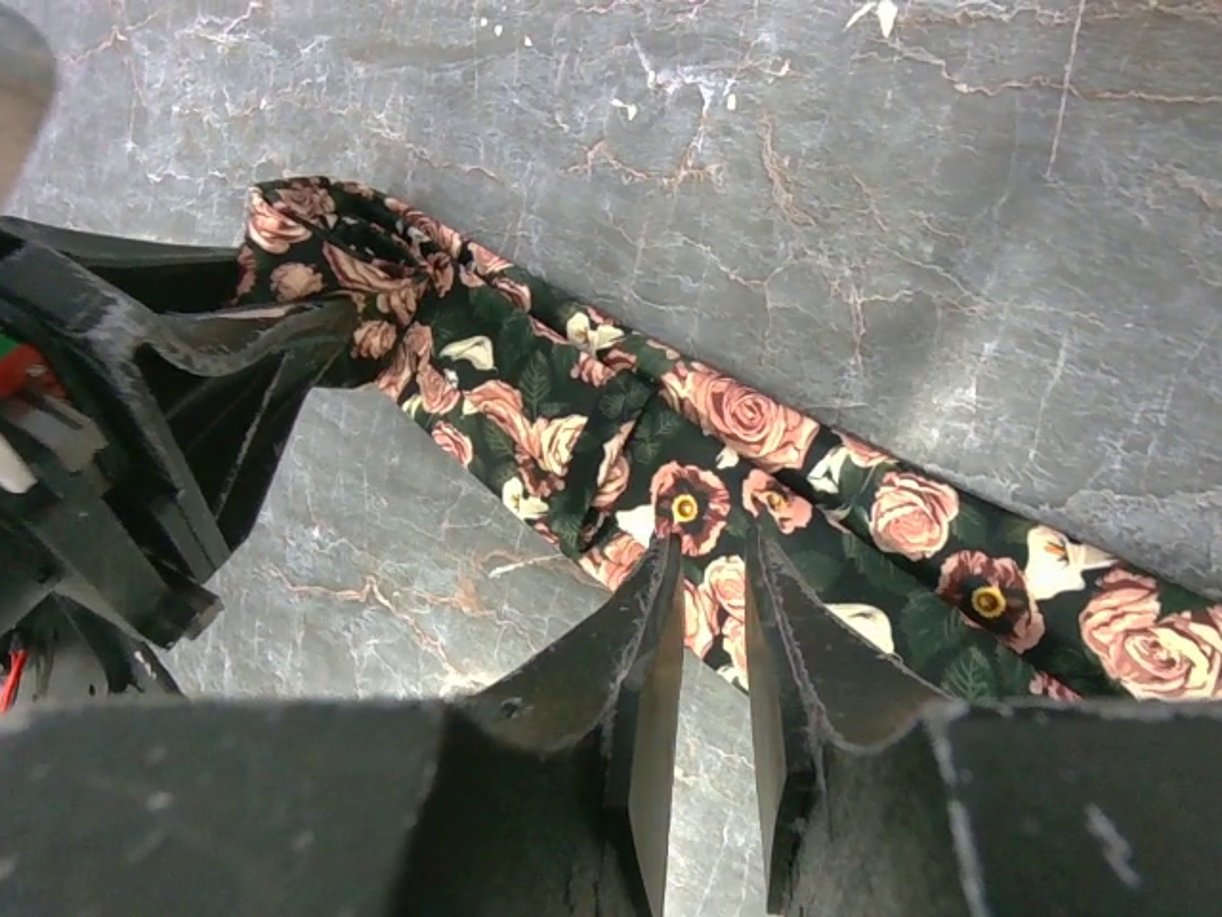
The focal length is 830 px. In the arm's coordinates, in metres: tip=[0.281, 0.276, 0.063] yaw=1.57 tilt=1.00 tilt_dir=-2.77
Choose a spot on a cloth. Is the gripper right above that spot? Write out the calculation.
Cloth: pixel (627, 447)
Spot straight below the gripper: (810, 538)
Gap right in the picture: about -0.049 m
Gap up in the picture: about 0.021 m
Picture right, in the arm's axes = (cos(yaw), sin(yaw)) = (cos(1.57), sin(1.57)) = (0.001, 1.000)
Picture up, in the arm's axes = (-sin(yaw), cos(yaw)) = (-1.000, 0.001)
Move = gap right * picture right + gap up * picture up = -0.049 * (0.001, 1.000) + 0.021 * (-1.000, 0.001) = (-0.021, -0.049) m
New position = tip + move = (0.281, 0.276) + (-0.021, -0.049) = (0.260, 0.227) m
Distance to move = sqrt((-0.021)^2 + (-0.049)^2) = 0.053 m
Lined up (within 0.02 m)? 0.053 >= 0.02, so no
